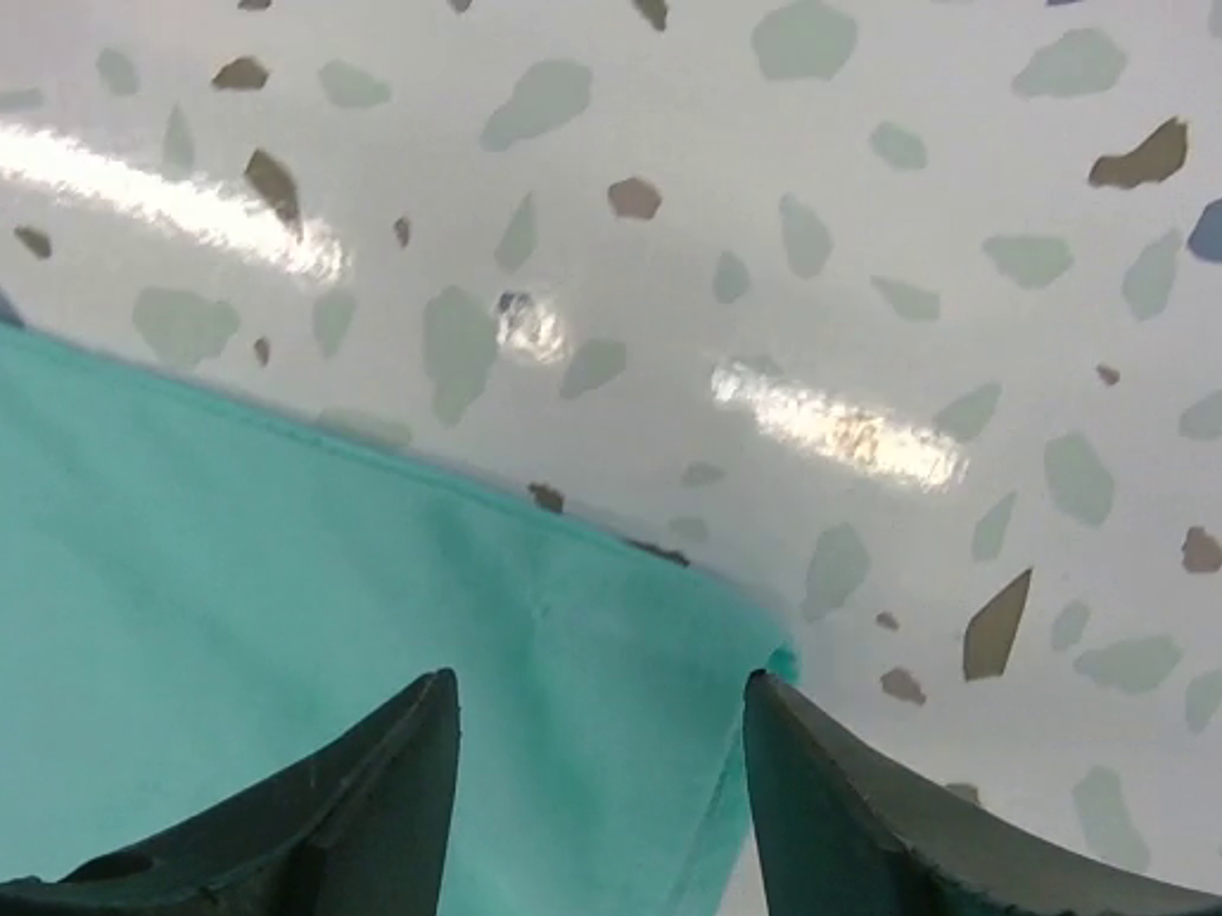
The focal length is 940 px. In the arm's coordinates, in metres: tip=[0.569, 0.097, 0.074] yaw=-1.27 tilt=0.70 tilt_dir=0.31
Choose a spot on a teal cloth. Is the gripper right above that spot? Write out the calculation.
Teal cloth: at (122, 587)
Where the gripper would land: (604, 621)
Error right in the image ~ -0.107 m
Error up in the image ~ 0.007 m
Image right, in the arm's axes = (cos(yaw), sin(yaw)) = (cos(-1.27), sin(-1.27)) = (0.296, -0.955)
Image up, in the arm's axes = (-sin(yaw), cos(yaw)) = (0.955, 0.296)
Move = error right * image right + error up * image up = -0.107 * (0.296, -0.955) + 0.007 * (0.955, 0.296) = (-0.025, 0.104) m
Goal = tip + move = (0.569, 0.097) + (-0.025, 0.104) = (0.544, 0.201) m
Length of the move = sqrt((-0.025)**2 + 0.104**2) = 0.107 m
Lined up (within 0.02 m)? 0.107 >= 0.02, so no
